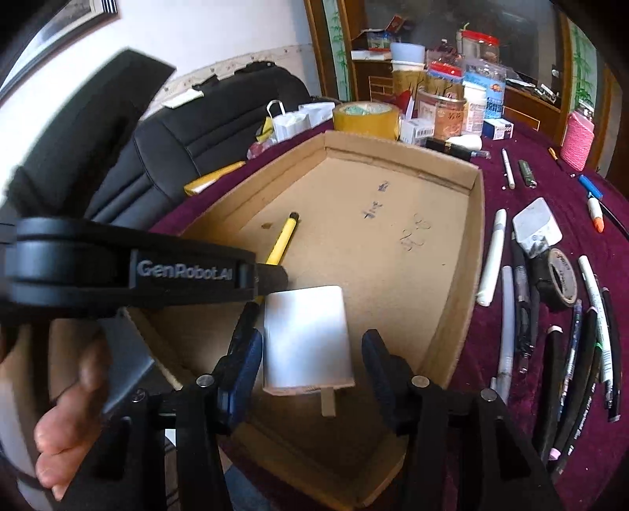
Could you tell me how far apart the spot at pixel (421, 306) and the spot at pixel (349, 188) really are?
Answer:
15.1 cm
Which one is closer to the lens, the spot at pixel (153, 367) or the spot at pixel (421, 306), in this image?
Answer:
the spot at pixel (421, 306)
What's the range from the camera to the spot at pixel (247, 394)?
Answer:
8.3 cm
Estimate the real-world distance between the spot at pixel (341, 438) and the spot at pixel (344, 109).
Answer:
41.7 cm
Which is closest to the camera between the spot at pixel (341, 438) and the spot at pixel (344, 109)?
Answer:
the spot at pixel (341, 438)
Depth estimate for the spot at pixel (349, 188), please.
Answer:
24.6 cm
